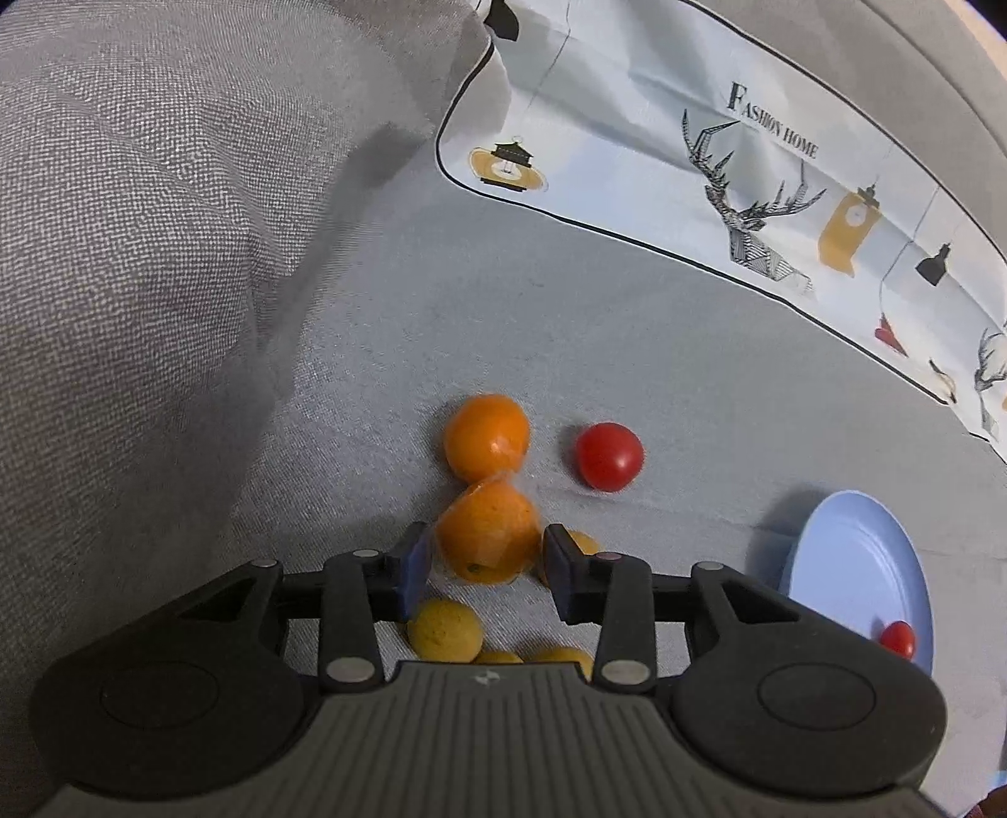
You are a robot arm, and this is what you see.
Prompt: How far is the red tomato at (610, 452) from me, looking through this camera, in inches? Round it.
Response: around 8 in

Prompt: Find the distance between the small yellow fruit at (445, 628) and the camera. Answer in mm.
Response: around 151 mm

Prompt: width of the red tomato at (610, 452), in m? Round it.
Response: around 0.03 m

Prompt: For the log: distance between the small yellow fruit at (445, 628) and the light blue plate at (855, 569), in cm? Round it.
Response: around 28 cm

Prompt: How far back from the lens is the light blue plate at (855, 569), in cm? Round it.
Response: around 23 cm

